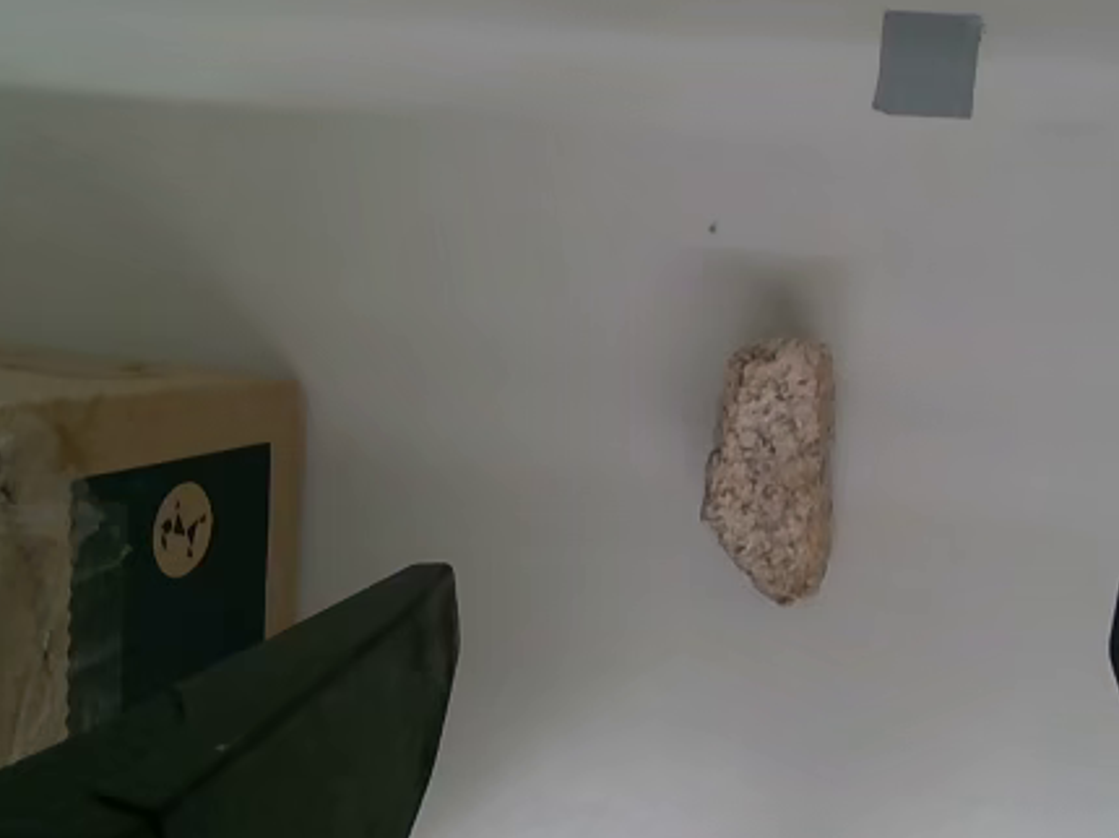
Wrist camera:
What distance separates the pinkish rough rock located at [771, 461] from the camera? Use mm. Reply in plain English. In camera coordinates, the pinkish rough rock located at [771, 461] has a depth of 238 mm.
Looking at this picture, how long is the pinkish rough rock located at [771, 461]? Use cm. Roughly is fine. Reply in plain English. The object referred to as the pinkish rough rock located at [771, 461] is roughly 6 cm long.
